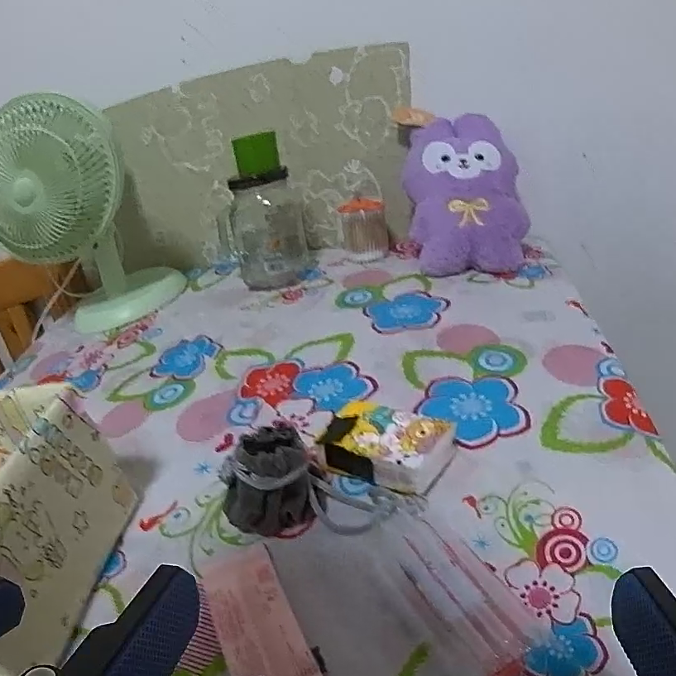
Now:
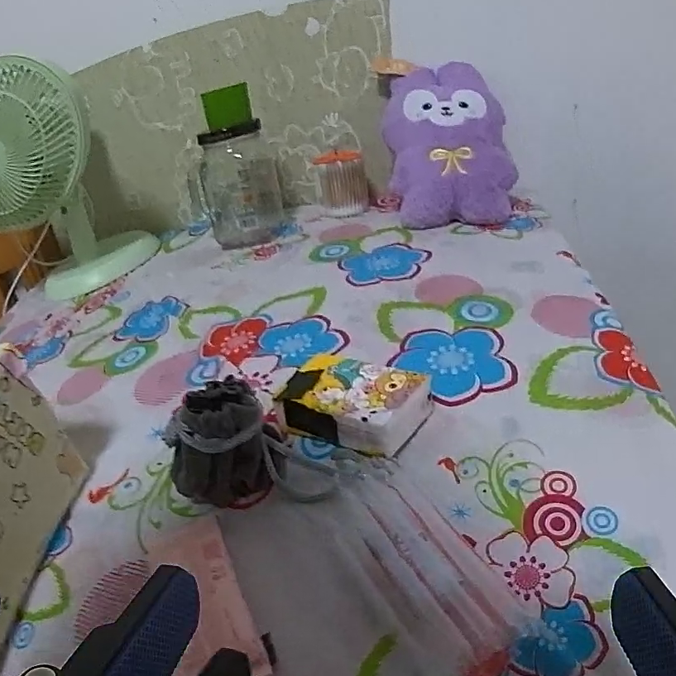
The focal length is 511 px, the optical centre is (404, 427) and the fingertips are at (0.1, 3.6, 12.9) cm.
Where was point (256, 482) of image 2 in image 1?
[300, 515]
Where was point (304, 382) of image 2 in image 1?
[342, 427]
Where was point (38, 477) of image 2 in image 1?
[96, 506]
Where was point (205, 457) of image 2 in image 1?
[259, 494]
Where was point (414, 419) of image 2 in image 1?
[440, 462]
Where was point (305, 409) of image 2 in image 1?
[345, 452]
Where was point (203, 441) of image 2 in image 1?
[259, 479]
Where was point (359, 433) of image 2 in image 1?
[393, 474]
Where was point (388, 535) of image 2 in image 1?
[422, 562]
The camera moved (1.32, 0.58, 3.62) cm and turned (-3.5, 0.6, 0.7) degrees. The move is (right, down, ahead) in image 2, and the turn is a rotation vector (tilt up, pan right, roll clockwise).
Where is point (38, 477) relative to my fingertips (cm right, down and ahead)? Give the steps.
In image 1: (96, 506)
Lens distortion: too large to triangulate
Estimated depth: about 22.1 cm
Right of the camera: about -19.5 cm
Down from the camera: about 2.7 cm
Offset = (right, down, depth) - fingertips = (-19.5, 2.7, 22.1) - (0.1, 3.6, 12.9) = (-19.6, -0.9, 9.2) cm
Between the fingers? no
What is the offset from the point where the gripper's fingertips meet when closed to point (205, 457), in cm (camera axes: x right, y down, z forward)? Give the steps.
In image 1: (259, 494)
Lens distortion: too large to triangulate
Estimated depth: about 22.1 cm
Right of the camera: about -9.1 cm
Down from the camera: about 1.4 cm
Offset = (right, down, depth) - fingertips = (-9.1, 1.4, 22.1) - (0.1, 3.6, 12.9) = (-9.2, -2.2, 9.2) cm
Between the fingers? no
